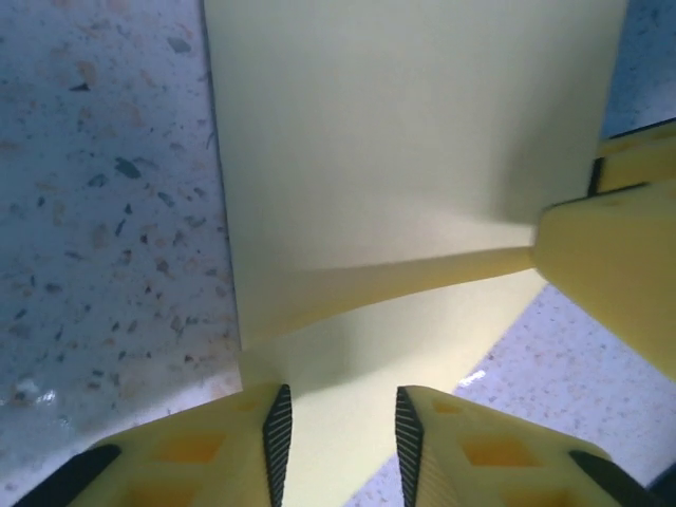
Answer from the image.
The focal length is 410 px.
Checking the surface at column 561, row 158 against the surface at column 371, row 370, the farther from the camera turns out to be the surface at column 561, row 158.
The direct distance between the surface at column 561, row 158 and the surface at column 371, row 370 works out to 10 cm.
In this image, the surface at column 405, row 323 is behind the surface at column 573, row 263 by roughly 4 cm.
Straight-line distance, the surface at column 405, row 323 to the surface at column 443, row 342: 2 cm.
